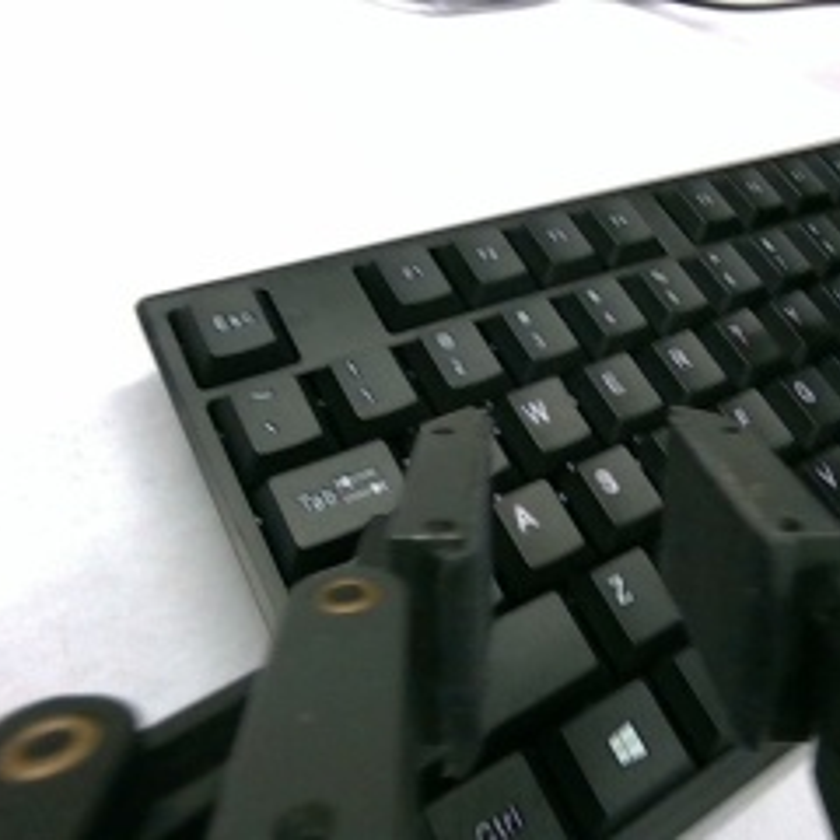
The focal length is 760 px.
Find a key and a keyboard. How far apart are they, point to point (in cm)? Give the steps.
Key: at (617, 761), depth ≈ 11.8 cm
Keyboard: at (733, 288), depth ≈ 18.3 cm
Offset in the image plane ≈ 9.2 cm
Depth offset = 18.3 - 11.8 = 6.5 cm
Straight-line distance = √(offset in the image plane² + depth offset²) = √(9.2² + 6.5²) = 11.3 cm
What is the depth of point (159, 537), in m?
0.139
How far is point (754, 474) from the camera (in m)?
0.084
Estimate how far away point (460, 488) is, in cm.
8.4
